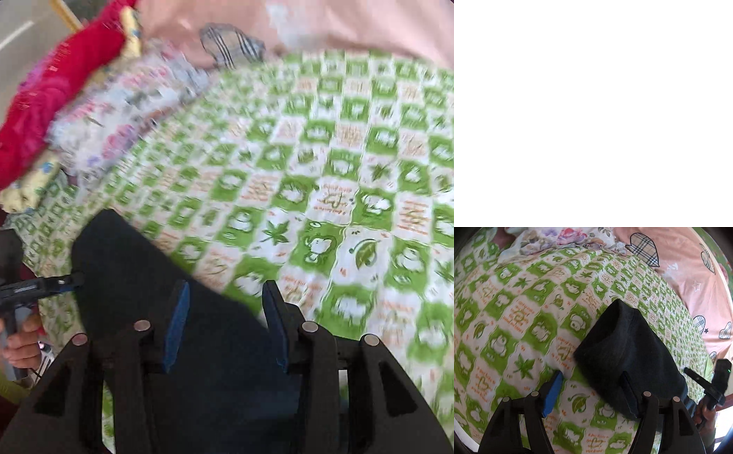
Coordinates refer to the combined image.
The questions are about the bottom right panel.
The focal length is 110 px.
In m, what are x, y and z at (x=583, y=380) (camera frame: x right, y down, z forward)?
(-0.009, 0.042, 0.121)

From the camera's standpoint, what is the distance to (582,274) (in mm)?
174

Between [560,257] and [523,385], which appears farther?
[560,257]

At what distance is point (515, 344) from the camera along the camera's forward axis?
9.8 centimetres

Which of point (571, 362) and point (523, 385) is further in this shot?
point (571, 362)

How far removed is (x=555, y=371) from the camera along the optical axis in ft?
0.357

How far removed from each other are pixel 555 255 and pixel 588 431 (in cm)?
31.0

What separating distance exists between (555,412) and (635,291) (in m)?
0.310

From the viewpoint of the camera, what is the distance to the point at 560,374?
10.6 centimetres

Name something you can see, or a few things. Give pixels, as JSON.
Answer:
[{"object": "floral pillow", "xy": [565, 237]}, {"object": "black pants", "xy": [626, 349]}]

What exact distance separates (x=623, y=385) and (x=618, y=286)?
0.701 feet

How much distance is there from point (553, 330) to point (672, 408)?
146mm

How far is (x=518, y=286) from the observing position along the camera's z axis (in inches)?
4.48

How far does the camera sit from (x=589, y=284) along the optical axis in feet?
0.563

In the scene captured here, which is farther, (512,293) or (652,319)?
(652,319)

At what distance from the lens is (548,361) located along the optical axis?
4.38 inches

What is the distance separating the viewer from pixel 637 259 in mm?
319

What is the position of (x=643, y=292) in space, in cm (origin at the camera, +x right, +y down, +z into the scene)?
(15.4, -15.3, 26.3)
